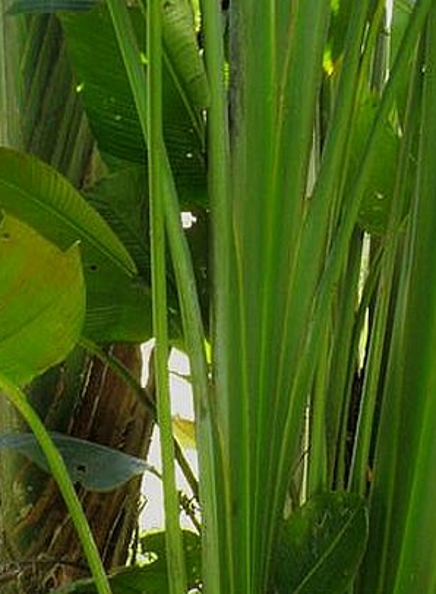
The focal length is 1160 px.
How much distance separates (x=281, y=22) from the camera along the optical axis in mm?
1109

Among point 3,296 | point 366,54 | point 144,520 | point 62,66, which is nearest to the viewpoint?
point 3,296

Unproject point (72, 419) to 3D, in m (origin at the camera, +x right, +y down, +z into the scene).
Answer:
(-0.18, 0.15, 1.45)

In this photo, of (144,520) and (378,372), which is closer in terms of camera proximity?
(378,372)

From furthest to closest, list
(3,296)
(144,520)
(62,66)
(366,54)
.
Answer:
(144,520) > (62,66) > (366,54) > (3,296)

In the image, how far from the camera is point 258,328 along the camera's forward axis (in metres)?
1.09

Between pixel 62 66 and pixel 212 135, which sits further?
pixel 62 66

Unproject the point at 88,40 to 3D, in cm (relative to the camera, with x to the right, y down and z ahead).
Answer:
(-13, -26, 120)

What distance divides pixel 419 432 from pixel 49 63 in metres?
0.65

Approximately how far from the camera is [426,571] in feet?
3.72

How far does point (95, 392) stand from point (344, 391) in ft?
1.15

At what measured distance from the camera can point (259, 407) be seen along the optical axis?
1.09 metres

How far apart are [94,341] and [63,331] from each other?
29 centimetres

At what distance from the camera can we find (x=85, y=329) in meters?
1.23

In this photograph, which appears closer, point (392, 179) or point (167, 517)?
point (167, 517)

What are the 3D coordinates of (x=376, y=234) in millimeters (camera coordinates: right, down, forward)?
(189, -74, 1376)

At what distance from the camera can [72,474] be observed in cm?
120

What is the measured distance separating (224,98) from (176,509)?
37 cm

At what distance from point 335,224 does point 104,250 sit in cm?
24

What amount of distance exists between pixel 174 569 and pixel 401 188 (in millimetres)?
478

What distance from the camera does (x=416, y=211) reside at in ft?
3.87

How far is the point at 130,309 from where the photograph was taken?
122 centimetres

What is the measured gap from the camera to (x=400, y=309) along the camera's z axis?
3.94 ft
